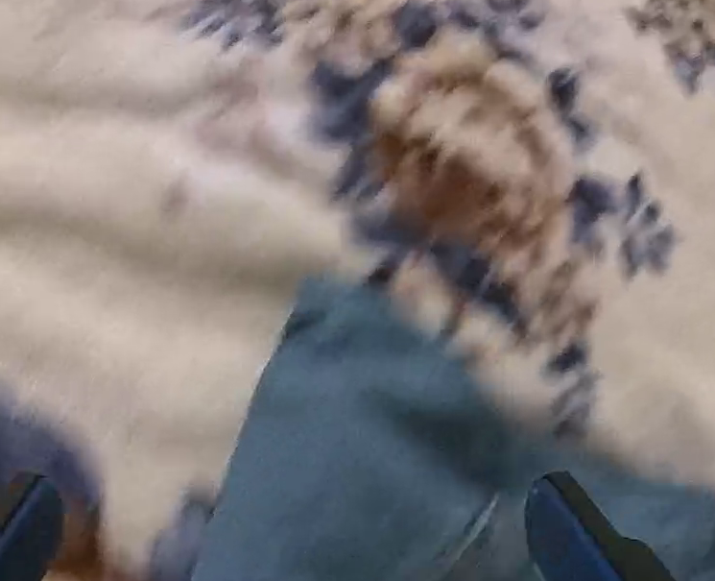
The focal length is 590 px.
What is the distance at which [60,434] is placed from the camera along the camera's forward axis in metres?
0.17

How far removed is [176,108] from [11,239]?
0.249 ft

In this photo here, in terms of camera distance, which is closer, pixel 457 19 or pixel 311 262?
pixel 311 262

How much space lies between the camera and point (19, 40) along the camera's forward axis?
0.608 feet

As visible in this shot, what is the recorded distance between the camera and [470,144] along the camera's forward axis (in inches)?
9.33

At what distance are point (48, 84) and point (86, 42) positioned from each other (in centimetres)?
2.3

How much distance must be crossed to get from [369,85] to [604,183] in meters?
0.12

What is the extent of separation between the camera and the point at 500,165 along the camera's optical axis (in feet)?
0.79

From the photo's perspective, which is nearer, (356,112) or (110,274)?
(110,274)

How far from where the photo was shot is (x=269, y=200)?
204 millimetres

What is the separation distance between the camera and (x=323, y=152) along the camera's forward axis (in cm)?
21.4

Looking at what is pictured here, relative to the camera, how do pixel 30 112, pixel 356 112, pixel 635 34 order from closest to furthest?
pixel 30 112 < pixel 356 112 < pixel 635 34

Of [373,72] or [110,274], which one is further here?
[373,72]

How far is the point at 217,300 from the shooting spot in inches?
7.67

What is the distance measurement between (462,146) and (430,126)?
16 millimetres

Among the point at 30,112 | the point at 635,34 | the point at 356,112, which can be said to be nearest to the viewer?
the point at 30,112

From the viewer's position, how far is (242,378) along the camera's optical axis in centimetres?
19.4

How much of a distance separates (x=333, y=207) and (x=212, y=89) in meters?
0.06

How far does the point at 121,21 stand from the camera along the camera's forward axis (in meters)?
0.20

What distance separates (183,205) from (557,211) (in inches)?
6.16

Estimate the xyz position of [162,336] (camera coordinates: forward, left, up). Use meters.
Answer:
(0.187, 0.064, -0.015)

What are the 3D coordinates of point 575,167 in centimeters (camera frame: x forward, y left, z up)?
(25.6, -10.2, 5.7)

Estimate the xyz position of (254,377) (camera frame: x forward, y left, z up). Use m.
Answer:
(0.195, 0.035, -0.030)
